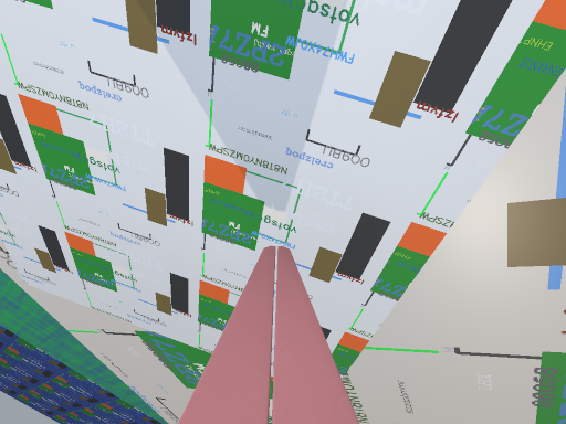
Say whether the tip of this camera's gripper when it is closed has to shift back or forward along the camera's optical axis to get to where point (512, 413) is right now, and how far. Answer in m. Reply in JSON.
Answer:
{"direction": "forward", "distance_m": 0.047}

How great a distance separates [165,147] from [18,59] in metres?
0.06

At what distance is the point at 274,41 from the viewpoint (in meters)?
0.10

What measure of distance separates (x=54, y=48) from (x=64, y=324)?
216 millimetres

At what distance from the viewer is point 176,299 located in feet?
0.64

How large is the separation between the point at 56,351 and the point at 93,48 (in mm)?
291

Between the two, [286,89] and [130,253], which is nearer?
[286,89]

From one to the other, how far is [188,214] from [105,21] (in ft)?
0.24

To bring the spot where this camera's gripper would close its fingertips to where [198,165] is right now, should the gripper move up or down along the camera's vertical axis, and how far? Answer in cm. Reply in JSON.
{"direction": "up", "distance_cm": 3.1}

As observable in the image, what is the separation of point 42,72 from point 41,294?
17.5 cm

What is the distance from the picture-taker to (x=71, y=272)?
0.21 meters

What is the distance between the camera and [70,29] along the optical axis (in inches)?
4.33

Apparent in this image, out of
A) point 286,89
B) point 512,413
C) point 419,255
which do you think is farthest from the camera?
point 512,413

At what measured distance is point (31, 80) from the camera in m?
0.13

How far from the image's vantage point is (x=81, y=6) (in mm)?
104

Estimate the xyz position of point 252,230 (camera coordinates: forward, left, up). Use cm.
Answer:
(14.4, 1.2, -0.7)

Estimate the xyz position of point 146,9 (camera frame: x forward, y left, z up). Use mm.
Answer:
(100, 38, 57)

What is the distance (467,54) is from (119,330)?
0.25 meters

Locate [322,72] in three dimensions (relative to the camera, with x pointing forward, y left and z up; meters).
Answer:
(0.097, -0.011, 0.038)

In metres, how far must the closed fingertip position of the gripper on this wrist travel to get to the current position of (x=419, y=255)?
0.05

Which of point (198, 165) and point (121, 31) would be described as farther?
point (198, 165)

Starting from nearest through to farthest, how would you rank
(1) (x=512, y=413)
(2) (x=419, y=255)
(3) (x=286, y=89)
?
(3) (x=286, y=89), (2) (x=419, y=255), (1) (x=512, y=413)

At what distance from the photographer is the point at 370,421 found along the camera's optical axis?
22.3 centimetres

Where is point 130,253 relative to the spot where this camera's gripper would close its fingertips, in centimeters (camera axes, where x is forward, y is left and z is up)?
(5.1, 7.4, -0.7)

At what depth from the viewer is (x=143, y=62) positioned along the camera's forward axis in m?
0.11

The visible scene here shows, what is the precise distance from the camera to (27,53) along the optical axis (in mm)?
120

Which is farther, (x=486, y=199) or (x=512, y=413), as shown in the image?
(x=512, y=413)
